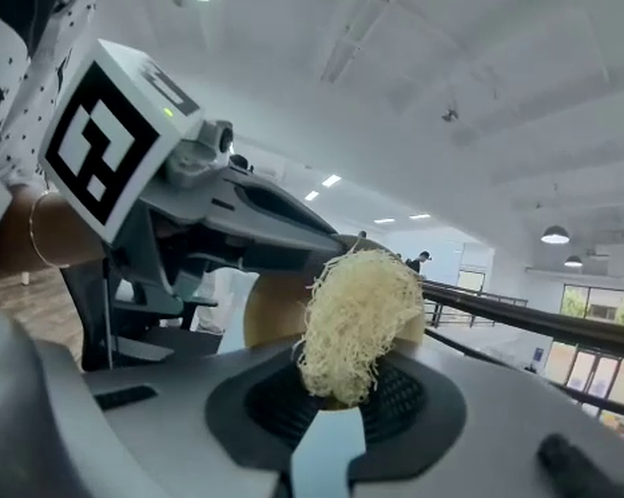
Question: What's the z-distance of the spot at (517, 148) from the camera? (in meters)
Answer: 2.34

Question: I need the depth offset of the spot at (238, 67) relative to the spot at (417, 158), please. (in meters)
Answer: -0.80

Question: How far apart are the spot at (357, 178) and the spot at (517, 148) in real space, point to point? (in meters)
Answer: 3.23

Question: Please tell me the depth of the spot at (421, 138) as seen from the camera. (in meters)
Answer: 2.97

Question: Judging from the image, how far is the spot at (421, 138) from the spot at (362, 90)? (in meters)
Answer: 1.35

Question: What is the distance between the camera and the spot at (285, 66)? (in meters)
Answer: 2.36

